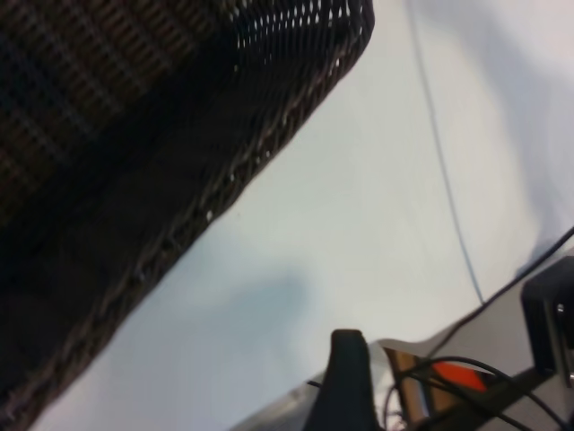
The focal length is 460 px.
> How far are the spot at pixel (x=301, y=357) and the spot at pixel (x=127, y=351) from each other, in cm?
~14.3 cm
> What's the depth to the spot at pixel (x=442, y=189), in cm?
~47.2 cm
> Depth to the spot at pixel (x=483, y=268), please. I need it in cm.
~51.5 cm
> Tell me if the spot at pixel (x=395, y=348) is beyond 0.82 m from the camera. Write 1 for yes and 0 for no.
0
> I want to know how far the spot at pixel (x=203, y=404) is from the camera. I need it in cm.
~34.4 cm
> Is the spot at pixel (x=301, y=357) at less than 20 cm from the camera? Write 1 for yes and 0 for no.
0
